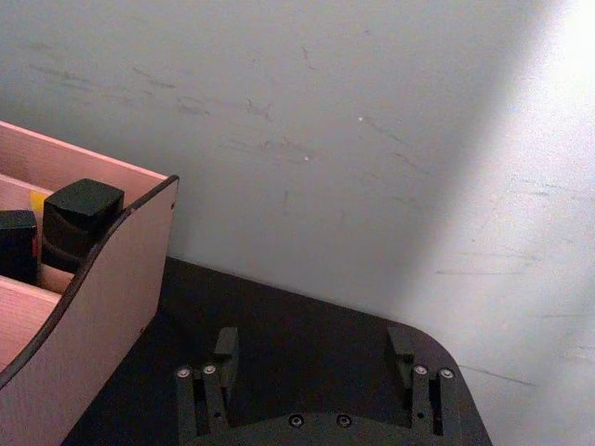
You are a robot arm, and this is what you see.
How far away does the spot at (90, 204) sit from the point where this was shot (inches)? 8 inches
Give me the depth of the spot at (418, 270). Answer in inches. 16 inches
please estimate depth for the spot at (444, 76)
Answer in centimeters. 32 centimeters
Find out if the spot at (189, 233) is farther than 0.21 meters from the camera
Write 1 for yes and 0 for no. 1
